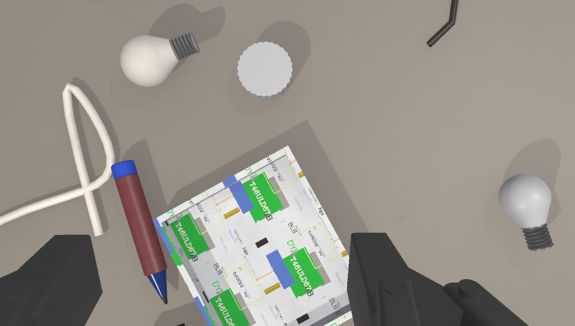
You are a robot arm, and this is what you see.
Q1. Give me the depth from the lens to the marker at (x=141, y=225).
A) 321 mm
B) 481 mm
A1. A)

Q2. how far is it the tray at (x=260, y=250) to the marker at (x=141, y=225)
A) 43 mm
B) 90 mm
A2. B)

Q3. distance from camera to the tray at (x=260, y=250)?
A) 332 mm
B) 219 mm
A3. A)

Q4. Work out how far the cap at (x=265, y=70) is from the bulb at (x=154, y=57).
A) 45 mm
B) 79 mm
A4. B)

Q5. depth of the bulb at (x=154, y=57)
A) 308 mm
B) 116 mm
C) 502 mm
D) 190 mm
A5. A)

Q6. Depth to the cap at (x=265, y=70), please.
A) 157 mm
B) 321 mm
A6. B)

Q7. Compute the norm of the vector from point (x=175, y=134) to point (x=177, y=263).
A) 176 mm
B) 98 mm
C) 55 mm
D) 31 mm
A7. B)

